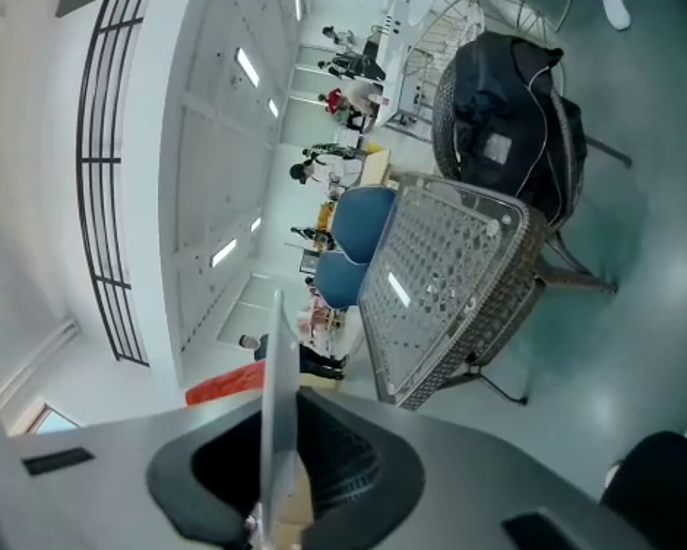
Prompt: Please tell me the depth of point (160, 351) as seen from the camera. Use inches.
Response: 87.9 inches

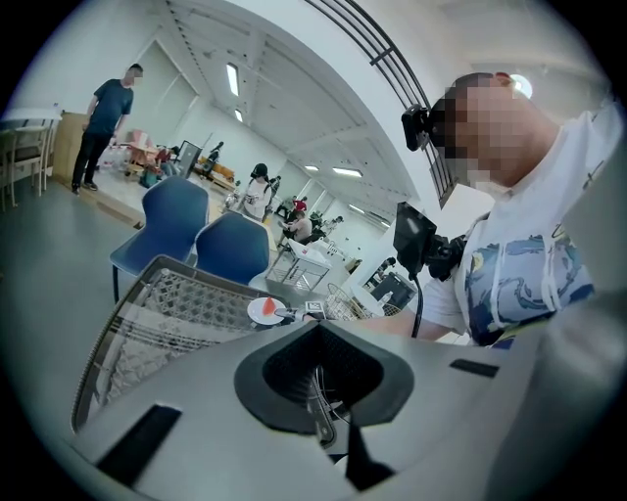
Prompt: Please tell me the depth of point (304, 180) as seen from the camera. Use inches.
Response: 227.0 inches

